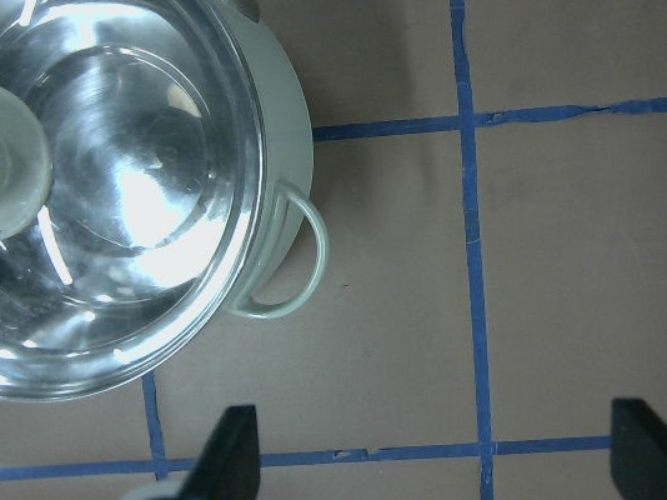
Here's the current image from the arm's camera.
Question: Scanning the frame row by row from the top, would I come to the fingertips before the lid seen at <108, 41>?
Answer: No

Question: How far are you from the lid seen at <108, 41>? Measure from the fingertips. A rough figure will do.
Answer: Roughly 12 in

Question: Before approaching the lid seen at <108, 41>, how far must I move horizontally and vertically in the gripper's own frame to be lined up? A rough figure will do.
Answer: 7 in left, 5 in up

